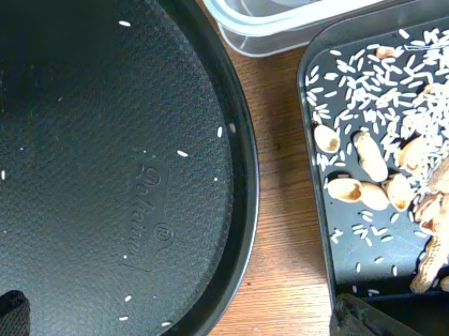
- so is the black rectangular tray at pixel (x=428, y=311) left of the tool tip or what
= No.
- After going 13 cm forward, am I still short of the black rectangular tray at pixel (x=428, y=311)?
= No.
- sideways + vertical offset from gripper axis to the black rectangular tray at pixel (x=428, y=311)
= 15.7 cm right, 9.3 cm down.
